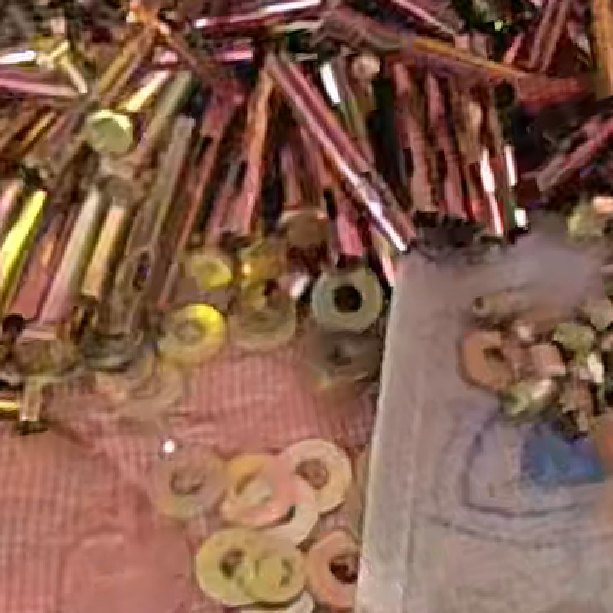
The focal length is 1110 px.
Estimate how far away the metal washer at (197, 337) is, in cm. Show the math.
Endpoints: (160, 336), (227, 336)
Actual size ≈ 2.3 cm
Apparent size = 227 - 160 = 67 px
Depth = focal length × actual size / apparent size = 1110 × 2.3 / 67 = 38.1 cm
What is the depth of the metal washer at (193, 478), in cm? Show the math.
Endpoints: (149, 482), (227, 482)
Actual size ≈ 2.3 cm
Apparent size = 227 - 149 = 78 px
Depth = focal length × actual size / apparent size = 1110 × 2.3 / 78 = 32.7 cm
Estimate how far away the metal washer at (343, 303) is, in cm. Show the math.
Endpoints: (310, 299), (386, 299)
Actual size ≈ 2.7 cm
Apparent size = 386 - 310 = 76 px
Depth = focal length × actual size / apparent size = 1110 × 2.7 / 76 = 39.4 cm
